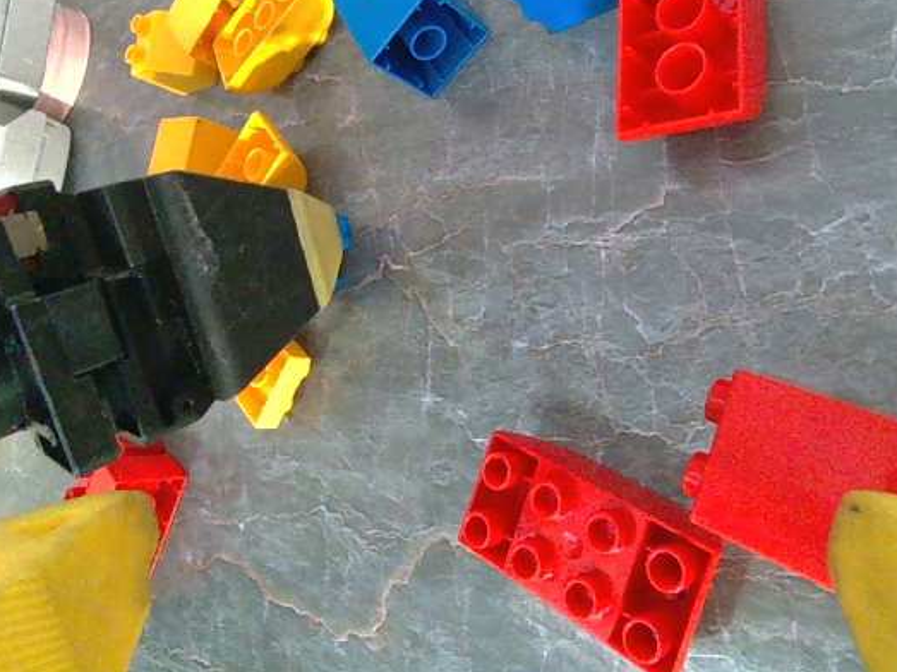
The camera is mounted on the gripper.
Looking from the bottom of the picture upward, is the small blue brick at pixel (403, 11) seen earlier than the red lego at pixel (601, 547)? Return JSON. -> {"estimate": "no"}
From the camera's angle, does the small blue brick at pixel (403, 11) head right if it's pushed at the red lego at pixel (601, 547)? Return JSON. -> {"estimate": "yes"}
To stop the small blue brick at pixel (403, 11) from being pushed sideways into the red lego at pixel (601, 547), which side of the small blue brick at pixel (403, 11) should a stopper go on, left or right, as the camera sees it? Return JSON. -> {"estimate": "right"}
